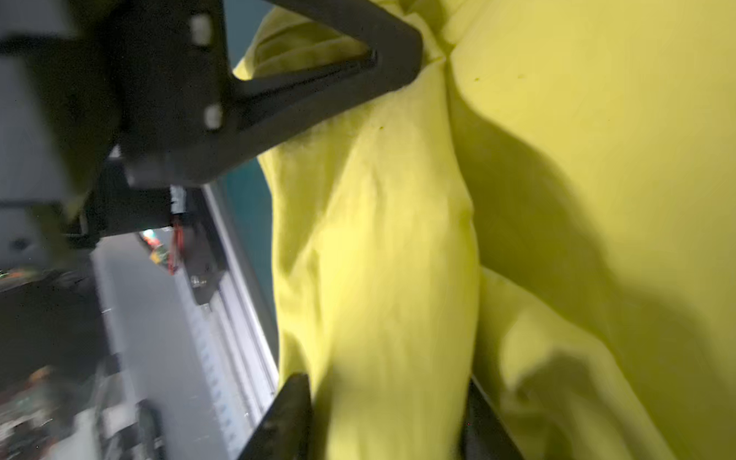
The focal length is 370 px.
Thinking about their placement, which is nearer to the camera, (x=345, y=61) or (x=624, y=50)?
(x=624, y=50)

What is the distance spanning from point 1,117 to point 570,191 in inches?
4.86

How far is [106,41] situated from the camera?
7.8 centimetres

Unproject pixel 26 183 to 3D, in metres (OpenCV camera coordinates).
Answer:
(-0.070, -0.009, 0.074)

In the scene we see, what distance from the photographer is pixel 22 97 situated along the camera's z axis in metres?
0.063

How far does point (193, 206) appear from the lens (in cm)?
32.0

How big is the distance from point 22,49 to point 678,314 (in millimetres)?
142

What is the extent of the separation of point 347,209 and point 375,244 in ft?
0.054

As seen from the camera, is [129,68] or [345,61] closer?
[129,68]

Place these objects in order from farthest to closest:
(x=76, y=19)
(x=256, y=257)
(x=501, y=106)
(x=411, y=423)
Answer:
1. (x=256, y=257)
2. (x=501, y=106)
3. (x=411, y=423)
4. (x=76, y=19)

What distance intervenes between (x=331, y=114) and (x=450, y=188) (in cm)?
3.9

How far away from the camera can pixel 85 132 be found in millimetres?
77

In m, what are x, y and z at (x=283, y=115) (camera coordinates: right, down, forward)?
(-0.023, -0.029, 0.099)

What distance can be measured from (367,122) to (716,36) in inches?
3.24

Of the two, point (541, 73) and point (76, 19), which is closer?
point (76, 19)

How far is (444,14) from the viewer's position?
0.401 ft

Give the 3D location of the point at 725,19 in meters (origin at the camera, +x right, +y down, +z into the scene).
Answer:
(0.071, -0.039, 0.070)

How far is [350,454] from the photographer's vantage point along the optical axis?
0.082 m

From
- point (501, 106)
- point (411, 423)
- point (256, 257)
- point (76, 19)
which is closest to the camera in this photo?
point (76, 19)

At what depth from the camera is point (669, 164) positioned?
8.0 centimetres

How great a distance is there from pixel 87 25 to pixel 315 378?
0.083 metres

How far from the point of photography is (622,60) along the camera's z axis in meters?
0.082

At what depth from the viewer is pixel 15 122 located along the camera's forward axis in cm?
6.6
